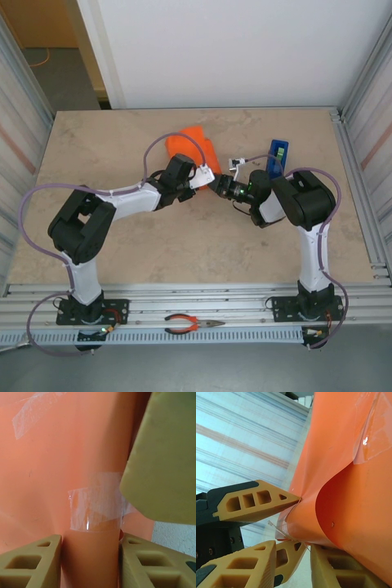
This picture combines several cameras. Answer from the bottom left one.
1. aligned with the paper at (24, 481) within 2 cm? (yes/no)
No
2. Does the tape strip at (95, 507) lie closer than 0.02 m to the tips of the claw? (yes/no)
No
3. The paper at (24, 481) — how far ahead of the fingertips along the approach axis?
3.0 cm
